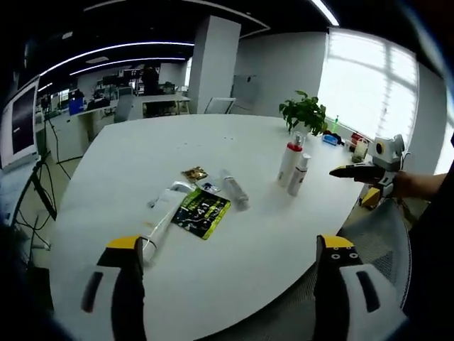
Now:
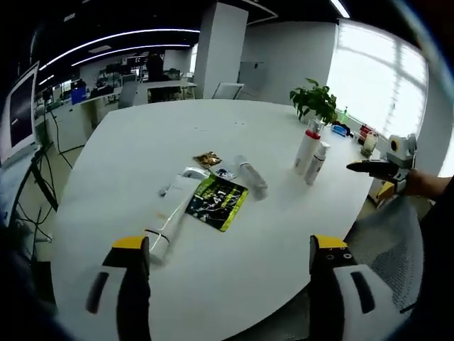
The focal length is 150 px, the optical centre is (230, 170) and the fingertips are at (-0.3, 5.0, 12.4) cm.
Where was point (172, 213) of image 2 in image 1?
[159, 222]
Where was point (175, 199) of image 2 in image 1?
[162, 210]
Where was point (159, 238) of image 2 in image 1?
[147, 243]
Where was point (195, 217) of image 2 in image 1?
[180, 226]
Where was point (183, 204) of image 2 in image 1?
[169, 214]
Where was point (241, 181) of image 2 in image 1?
[224, 194]
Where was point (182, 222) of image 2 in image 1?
[168, 230]
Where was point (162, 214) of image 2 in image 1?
[150, 223]
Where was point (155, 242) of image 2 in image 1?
[144, 246]
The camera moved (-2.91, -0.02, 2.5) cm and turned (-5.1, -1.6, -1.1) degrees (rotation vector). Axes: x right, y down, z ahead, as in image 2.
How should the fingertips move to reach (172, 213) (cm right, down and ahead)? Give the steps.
Match in image 1: (159, 222)
Lens distortion: too large to triangulate
Depth by eye ≈ 23.4 cm
Right of the camera ≈ -9.8 cm
Down from the camera ≈ 7.3 cm
Offset = (right, down, depth) - fingertips = (-9.8, 7.3, 23.4) - (-0.3, 5.0, 12.4) = (-9.5, 2.3, 11.0) cm
Between the fingers? no
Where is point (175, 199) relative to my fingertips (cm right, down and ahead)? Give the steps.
Match in image 1: (162, 210)
Lens distortion: small
Without the rotation = (162, 210) rotated by (5.1, 1.6, 1.1) degrees = (168, 194)
Disparity in x = 168 - 175 = -7 px, too small to triangulate
Depth by eye ≈ 26.0 cm
Right of the camera ≈ -10.1 cm
Down from the camera ≈ 5.5 cm
Offset = (right, down, depth) - fingertips = (-10.1, 5.5, 26.0) - (-0.3, 5.0, 12.4) = (-9.8, 0.5, 13.6) cm
Between the fingers? no
